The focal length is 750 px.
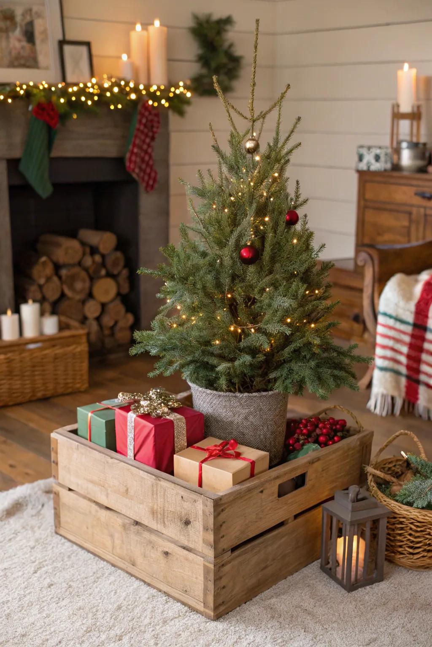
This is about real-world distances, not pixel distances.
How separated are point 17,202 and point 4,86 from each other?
80 cm

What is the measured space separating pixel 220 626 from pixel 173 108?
3.15 metres

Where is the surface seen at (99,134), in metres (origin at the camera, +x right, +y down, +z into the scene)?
(-0.65, -1.06, 4.17)

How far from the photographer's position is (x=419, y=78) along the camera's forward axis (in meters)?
4.27

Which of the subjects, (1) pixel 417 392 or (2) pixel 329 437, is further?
(1) pixel 417 392

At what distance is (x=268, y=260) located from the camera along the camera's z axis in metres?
2.24

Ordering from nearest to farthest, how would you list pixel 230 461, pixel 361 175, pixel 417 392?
pixel 230 461, pixel 417 392, pixel 361 175

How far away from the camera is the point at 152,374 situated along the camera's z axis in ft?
7.61

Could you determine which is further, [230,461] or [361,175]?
[361,175]

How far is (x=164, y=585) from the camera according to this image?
2104 mm

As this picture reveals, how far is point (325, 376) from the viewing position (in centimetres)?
222

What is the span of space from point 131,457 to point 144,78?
2.75 m

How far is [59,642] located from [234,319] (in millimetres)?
1016

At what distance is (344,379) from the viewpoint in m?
2.29

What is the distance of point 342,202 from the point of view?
492 centimetres

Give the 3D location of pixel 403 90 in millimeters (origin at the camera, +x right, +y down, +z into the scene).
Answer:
(1046, -1299, 4152)

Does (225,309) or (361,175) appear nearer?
(225,309)

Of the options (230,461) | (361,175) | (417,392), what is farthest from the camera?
(361,175)

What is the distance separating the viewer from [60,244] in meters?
4.29

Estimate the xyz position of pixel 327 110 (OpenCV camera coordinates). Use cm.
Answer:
(73, -140, 490)

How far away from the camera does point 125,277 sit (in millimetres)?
4613

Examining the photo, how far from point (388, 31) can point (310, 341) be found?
2.94 meters

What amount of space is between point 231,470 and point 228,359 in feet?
1.29
